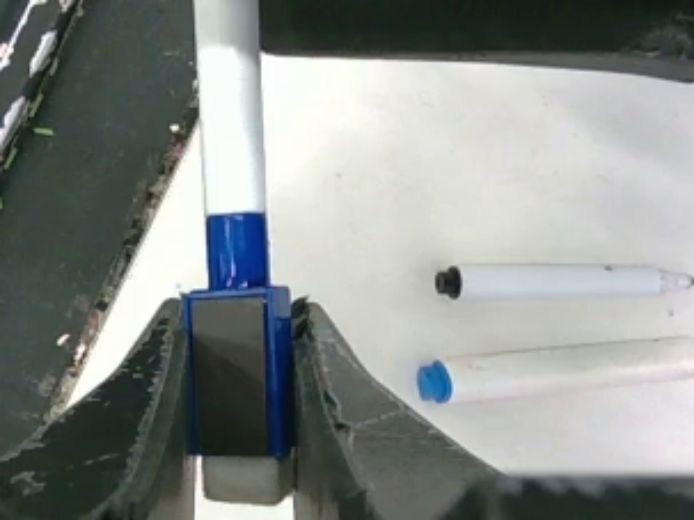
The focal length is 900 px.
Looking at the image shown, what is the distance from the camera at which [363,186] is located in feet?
0.874

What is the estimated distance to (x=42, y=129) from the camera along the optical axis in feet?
0.837

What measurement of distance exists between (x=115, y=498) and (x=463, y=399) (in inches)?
8.25

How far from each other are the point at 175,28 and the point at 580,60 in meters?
0.150

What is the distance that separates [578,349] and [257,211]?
7.26 inches

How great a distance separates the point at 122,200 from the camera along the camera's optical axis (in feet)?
0.850

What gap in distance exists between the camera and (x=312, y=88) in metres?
0.261

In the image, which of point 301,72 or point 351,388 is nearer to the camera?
point 351,388

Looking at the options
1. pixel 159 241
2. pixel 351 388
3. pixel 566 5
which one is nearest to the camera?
pixel 351 388

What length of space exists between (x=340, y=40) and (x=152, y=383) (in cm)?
7.4

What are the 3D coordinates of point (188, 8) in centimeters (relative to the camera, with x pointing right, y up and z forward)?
(-4.7, 7.5, 26.1)

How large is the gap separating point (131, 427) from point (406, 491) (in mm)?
31

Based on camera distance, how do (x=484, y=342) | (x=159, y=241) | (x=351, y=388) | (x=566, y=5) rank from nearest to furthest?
1. (x=351, y=388)
2. (x=566, y=5)
3. (x=159, y=241)
4. (x=484, y=342)

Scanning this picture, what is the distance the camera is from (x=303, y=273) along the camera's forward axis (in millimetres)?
263

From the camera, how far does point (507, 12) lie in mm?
144

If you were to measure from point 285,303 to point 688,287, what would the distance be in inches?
7.91

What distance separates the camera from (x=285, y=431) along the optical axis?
0.119 m

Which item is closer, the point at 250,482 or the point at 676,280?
the point at 250,482

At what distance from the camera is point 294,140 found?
26.0 centimetres

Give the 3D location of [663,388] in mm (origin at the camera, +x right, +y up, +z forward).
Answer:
(99, -40, 295)

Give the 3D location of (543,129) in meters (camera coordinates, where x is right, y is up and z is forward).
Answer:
(0.060, 0.040, 0.280)

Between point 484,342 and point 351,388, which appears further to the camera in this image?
point 484,342

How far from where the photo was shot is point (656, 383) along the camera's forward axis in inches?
11.61
